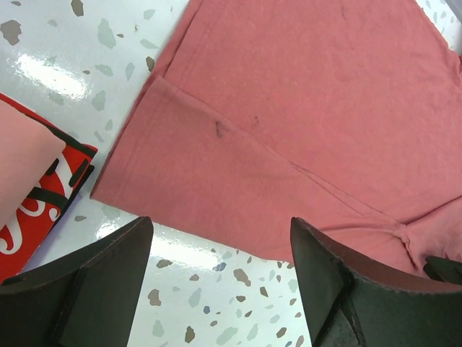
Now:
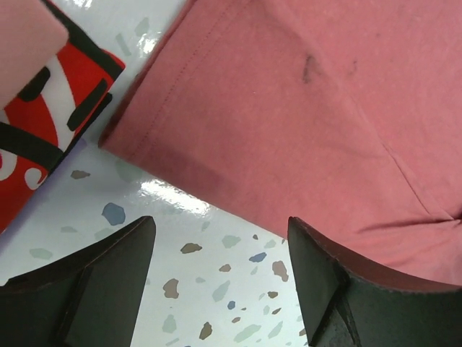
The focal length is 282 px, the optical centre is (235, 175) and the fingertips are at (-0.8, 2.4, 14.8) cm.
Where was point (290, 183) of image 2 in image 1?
[228, 205]
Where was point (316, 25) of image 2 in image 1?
[220, 102]
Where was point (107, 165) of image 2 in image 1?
[97, 210]
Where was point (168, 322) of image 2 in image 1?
[156, 326]
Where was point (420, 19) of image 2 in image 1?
[297, 83]
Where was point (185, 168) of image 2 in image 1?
[147, 203]
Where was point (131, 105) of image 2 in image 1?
[107, 169]
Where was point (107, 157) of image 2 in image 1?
[96, 205]
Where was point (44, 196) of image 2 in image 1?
[58, 235]
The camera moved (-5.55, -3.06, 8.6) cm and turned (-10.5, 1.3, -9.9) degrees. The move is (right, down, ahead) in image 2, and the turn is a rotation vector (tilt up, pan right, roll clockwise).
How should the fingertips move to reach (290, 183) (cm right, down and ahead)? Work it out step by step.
Match in image 1: (228, 205)
Lens distortion: small
Corrected for the turn = (228, 205) rotated by (10.5, -1.3, 9.9) degrees = (221, 151)
Disparity in x = 221 - 290 = -69 px
Pixels from centre = 221 - 235 = -14 px
Depth = (focal length * move right - pixels from centre * move ahead) / disparity = (282 * (-5.55) - (-14) * 8.6) / (-69) = (-1565.1 - (-120.4)) / (-69) = -1444.7 / (-69) = 20.9 cm
Right of the camera = (x - centre x) * depth / focal length = (290 - 235) * 20.9 / 282 = 4.1 cm
Down from the camera = (y - centre y) * depth / focal length = (183 - 175) * 20.9 / 282 = 0.6 cm
From the fingertips = (right, down, depth) - fingertips = (4.1, 0.6, 20.9) - (-0.8, 2.4, 14.8) = (4.9, -1.8, 6.1) cm
Between the fingers? no
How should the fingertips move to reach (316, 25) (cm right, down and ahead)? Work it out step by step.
Match in image 1: (220, 102)
Lens distortion: small
Corrected for the turn = (220, 102) rotated by (10.5, -1.3, 9.9) degrees = (231, 41)
Disparity in x = 231 - 316 = -85 px
Pixels from centre = 231 - 235 = -4 px
Depth = (focal length * move right - pixels from centre * move ahead) / disparity = (282 * (-5.55) - (-4) * 8.6) / (-85) = (-1565.1 - (-34.4)) / (-85) = -1530.7 / (-85) = 18.0 cm
Right of the camera = (x - centre x) * depth / focal length = (316 - 235) * 18.0 / 282 = 5.2 cm
Down from the camera = (y - centre y) * depth / focal length = (25 - 175) * 18.0 / 282 = -9.6 cm
From the fingertips = (right, down, depth) - fingertips = (5.2, -9.6, 18.0) - (-0.8, 2.4, 14.8) = (6.0, -12.0, 3.2) cm
Between the fingers? no
